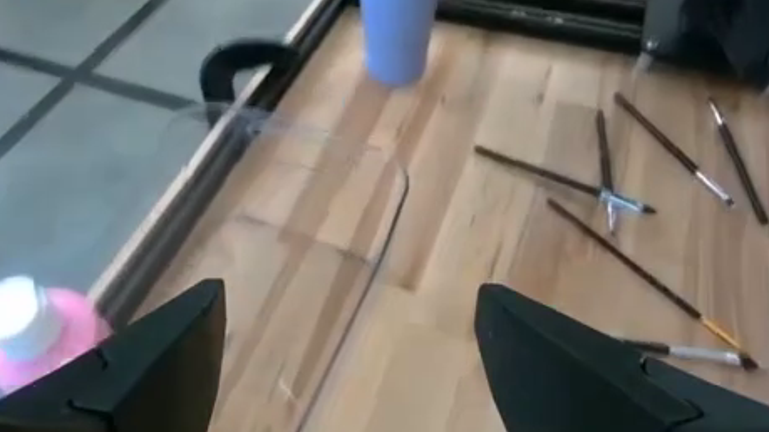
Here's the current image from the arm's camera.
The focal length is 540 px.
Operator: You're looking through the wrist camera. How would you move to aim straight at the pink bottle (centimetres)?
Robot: 11.7 centimetres to the left / 5.7 centimetres down.
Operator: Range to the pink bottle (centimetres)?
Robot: 21.6 centimetres.
